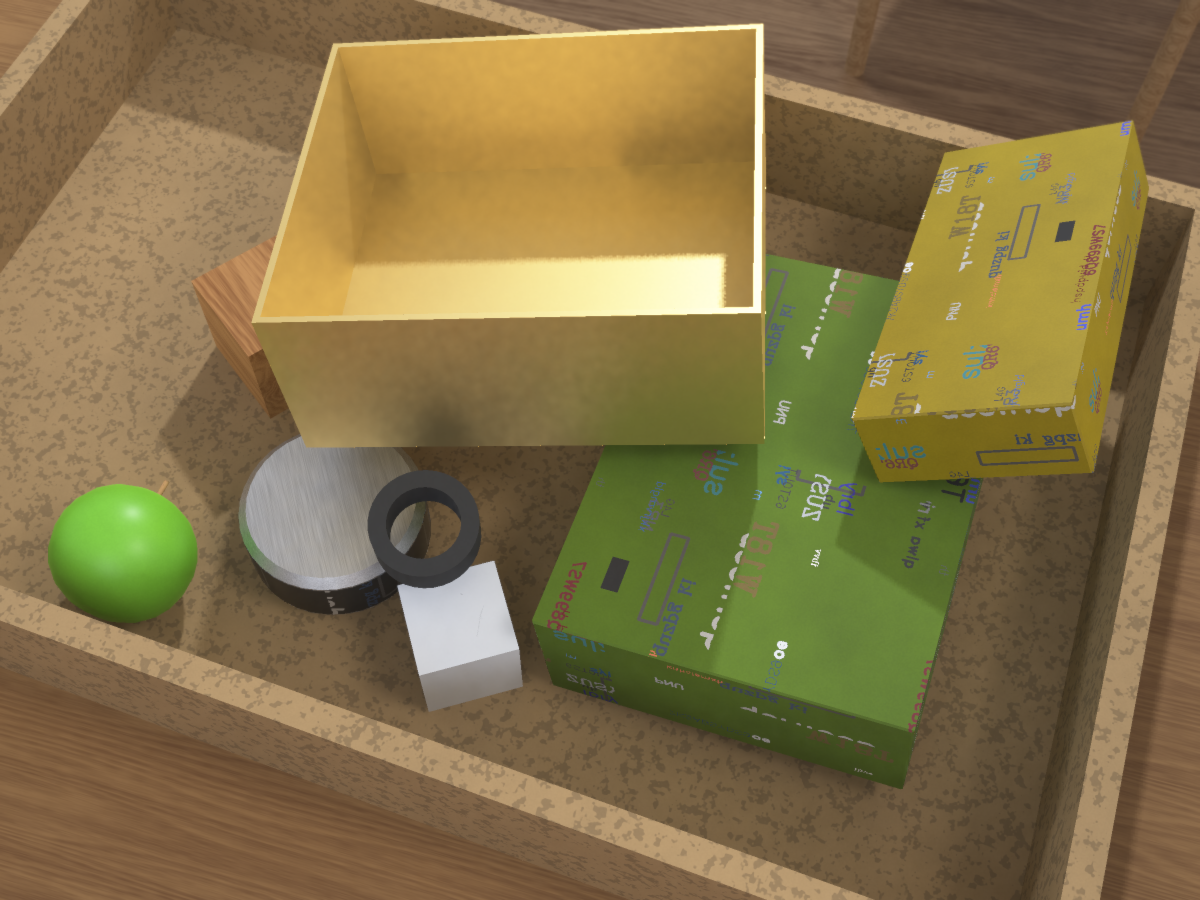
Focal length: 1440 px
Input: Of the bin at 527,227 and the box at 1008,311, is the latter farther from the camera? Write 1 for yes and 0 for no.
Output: 0
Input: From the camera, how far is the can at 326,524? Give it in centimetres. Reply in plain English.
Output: The can at 326,524 appears at a camera distance of 65 cm.
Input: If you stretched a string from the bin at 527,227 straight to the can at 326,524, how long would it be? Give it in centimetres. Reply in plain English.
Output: The 3D distance between the bin at 527,227 and the can at 326,524 comes to 17 cm.
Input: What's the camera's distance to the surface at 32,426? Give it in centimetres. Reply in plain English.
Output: The surface at 32,426 appears at a camera distance of 71 cm.
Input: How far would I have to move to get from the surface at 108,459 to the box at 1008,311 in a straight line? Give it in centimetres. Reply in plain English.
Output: From the surface at 108,459 to the box at 1008,311 it is 43 cm.
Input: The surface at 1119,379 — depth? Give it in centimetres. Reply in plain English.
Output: The distance between the camera and the surface at 1119,379 comes out to 73 cm.
